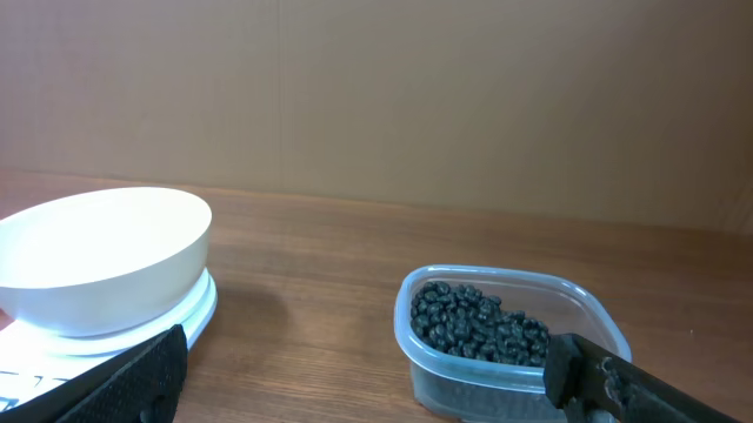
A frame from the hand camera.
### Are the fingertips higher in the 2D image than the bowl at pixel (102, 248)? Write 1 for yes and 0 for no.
0

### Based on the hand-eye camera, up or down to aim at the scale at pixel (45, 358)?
Down

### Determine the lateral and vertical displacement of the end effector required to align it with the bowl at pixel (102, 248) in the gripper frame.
264 millimetres left, 115 millimetres down

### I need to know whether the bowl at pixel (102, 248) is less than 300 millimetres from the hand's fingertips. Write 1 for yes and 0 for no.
0

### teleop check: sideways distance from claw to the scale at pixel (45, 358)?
246 millimetres left

